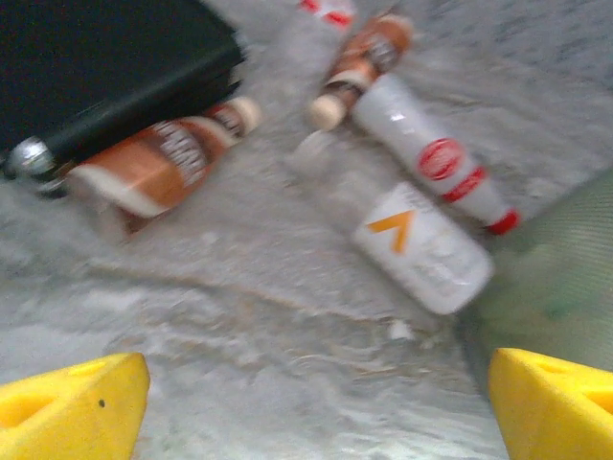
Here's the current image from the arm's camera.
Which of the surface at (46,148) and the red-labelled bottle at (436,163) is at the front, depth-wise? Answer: surface at (46,148)
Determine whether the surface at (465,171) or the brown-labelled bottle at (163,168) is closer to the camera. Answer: brown-labelled bottle at (163,168)
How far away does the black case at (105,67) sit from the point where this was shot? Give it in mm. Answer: 266
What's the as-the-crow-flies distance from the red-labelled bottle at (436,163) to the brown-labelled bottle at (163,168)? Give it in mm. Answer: 251
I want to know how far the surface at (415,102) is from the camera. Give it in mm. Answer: 372
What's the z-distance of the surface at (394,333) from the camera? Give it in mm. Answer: 320
